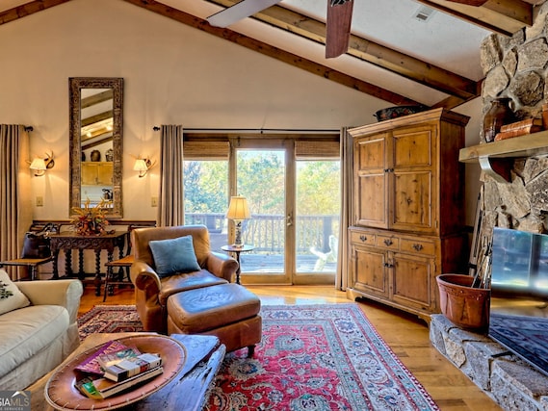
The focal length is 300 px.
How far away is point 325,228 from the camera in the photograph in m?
4.39

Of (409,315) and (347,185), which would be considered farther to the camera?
(347,185)

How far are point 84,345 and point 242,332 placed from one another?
3.45 ft

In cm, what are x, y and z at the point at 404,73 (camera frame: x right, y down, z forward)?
(149, -151, 345)

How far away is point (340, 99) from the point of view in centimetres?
429

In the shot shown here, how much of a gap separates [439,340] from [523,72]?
84.3 inches

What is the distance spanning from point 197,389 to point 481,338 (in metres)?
2.02

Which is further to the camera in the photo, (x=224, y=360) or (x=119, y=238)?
(x=119, y=238)

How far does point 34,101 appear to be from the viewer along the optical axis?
14.1 ft

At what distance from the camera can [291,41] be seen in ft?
12.7

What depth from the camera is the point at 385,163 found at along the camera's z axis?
3368 millimetres

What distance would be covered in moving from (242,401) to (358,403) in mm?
737

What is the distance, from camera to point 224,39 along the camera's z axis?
4324 millimetres

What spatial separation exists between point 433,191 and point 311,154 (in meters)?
1.78

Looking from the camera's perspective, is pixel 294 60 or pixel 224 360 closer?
pixel 224 360

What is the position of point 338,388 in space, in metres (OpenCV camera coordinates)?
(0.44, 1.25, 2.06)

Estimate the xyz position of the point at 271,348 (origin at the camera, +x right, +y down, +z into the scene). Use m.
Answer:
(-0.02, 1.22, 2.57)

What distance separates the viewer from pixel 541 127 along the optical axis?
5.98ft

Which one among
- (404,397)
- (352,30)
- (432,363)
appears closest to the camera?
(404,397)

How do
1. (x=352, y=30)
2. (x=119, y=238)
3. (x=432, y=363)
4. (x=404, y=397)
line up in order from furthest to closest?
(x=119, y=238) → (x=352, y=30) → (x=432, y=363) → (x=404, y=397)

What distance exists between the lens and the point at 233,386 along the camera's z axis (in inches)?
81.6

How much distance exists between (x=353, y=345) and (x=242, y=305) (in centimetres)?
107

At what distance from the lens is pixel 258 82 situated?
431 centimetres
